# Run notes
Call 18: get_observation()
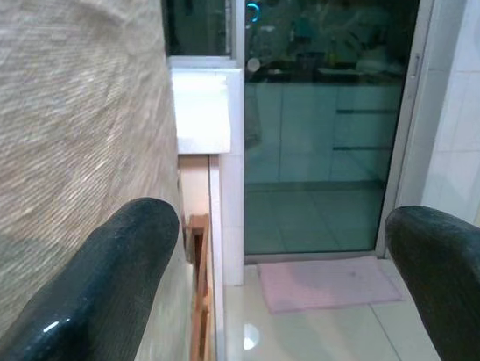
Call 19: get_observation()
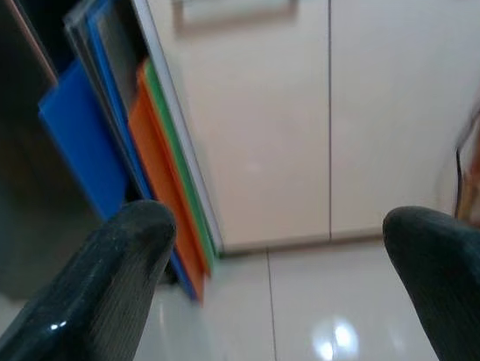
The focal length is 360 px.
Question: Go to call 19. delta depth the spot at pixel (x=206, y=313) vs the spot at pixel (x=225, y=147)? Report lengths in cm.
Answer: around 19.9 cm

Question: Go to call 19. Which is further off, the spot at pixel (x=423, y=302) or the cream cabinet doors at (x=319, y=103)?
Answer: the cream cabinet doors at (x=319, y=103)

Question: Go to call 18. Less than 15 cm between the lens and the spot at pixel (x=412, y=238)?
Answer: yes

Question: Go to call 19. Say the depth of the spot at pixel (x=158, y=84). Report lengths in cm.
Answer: around 62.3 cm

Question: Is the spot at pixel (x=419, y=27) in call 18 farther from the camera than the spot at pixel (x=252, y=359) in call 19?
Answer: yes

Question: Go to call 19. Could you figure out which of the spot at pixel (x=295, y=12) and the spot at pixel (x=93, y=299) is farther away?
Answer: the spot at pixel (x=295, y=12)

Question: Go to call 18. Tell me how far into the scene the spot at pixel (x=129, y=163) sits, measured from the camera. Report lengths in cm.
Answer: around 19.4 cm

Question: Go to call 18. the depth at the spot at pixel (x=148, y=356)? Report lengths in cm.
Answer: around 21.1 cm

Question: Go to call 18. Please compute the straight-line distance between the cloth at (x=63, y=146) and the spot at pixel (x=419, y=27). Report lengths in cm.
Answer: around 126.3 cm

